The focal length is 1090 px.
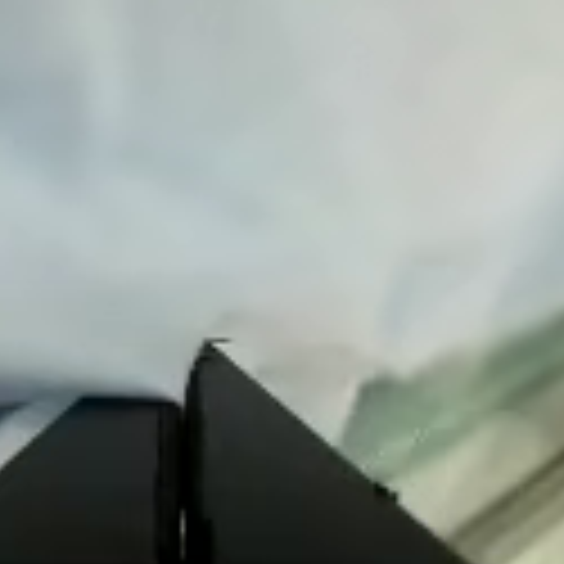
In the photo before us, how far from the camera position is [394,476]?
45.4 cm

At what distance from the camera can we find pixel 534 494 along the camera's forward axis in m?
0.576

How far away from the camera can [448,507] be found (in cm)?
50.7

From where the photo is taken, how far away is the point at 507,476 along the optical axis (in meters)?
0.545

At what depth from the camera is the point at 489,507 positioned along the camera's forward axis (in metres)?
0.543

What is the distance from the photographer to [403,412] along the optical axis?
1.444 feet

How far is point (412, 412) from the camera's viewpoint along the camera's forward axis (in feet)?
1.466
